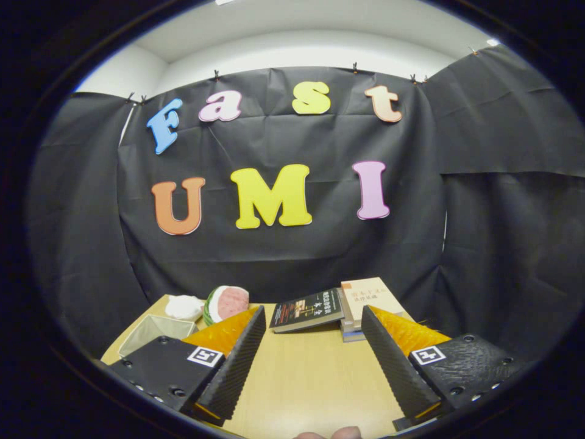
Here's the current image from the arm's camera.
[request] What is the distance between the dark book at pixel (306,310) and the point at (200,165), measured point to point in cm? Use a full sentence. Don't guess: give "can't see it" if it isn't shown.
[reply] A string stretched from the dark book at pixel (306,310) to the point at (200,165) would measure 88.3 cm.
[request] At which pixel can you see the watermelon-slice toy, and how far away, in cm? Don't guess: give "can't see it" if it isn't shown.
[reply] (226,303), 61.2 cm
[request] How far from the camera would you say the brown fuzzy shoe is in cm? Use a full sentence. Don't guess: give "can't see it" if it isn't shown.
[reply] can't see it
